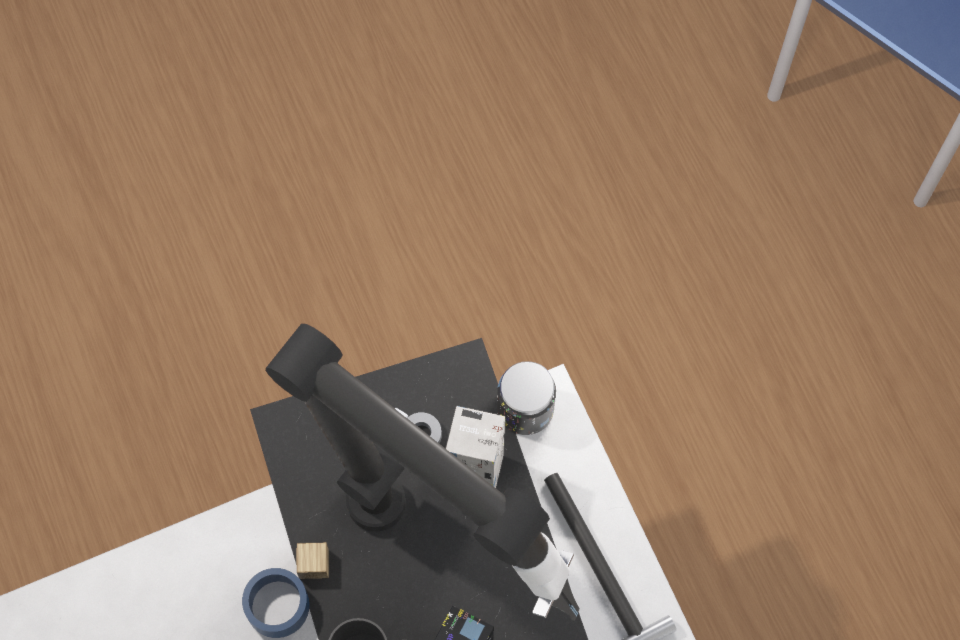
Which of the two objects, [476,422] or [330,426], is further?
[476,422]

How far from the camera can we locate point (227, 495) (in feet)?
11.32

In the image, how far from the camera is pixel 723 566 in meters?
3.40

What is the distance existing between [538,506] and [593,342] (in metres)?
1.33

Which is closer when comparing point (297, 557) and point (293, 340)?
point (293, 340)

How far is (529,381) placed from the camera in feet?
8.83

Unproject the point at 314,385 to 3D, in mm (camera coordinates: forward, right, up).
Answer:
(2252, -210, -83)

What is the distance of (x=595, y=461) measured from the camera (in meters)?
2.76

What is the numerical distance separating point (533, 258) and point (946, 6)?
94.5 cm

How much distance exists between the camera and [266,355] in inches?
139.96

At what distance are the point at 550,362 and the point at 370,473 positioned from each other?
1.07 meters

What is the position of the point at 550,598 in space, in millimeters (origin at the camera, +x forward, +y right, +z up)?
(2386, 95, -375)

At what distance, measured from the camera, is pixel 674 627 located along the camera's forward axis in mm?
2640

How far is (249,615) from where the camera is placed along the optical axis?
2.62 metres

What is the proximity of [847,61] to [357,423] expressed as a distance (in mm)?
1932

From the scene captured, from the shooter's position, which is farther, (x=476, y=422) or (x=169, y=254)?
(x=169, y=254)

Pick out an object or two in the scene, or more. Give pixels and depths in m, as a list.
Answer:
- box [478,441]: 2.563 m
- cube [312,560]: 2.655 m

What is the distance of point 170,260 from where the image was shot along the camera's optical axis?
363.0cm
